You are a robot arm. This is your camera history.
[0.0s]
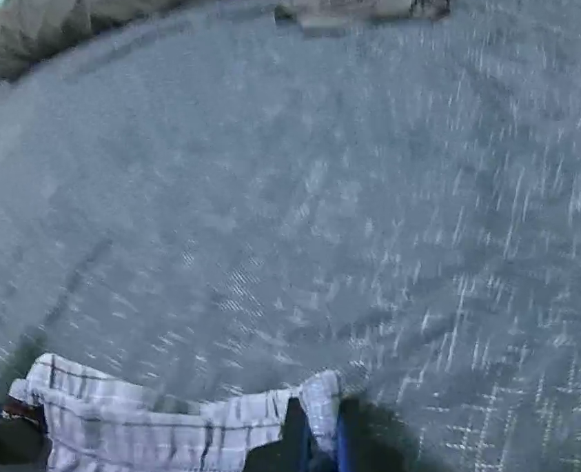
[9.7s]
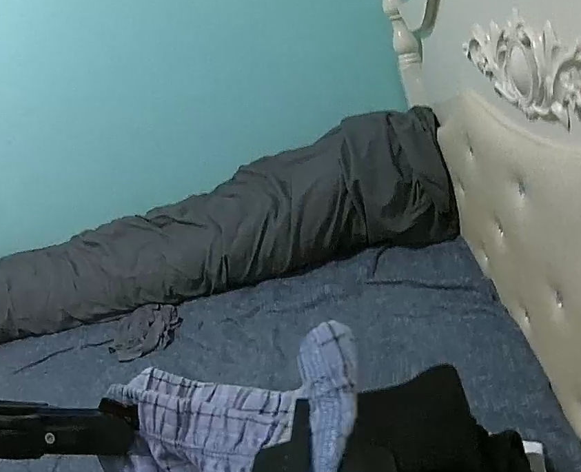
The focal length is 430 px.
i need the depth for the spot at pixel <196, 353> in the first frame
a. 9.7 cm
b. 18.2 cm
b
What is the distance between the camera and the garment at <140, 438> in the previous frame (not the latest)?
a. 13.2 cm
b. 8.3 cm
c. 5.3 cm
a
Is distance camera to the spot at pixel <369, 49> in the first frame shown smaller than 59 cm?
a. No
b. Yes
b
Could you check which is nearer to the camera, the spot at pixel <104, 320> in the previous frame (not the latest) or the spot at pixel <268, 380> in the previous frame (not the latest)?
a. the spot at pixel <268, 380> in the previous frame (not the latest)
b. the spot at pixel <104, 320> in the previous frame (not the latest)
a
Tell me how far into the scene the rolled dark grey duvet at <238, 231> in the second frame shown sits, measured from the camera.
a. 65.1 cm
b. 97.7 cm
b
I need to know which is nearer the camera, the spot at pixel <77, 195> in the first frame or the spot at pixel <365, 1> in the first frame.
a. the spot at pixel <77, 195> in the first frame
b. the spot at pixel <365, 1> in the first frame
a
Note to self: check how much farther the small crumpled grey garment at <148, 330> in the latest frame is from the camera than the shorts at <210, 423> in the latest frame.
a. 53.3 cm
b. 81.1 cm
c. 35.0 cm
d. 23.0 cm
b
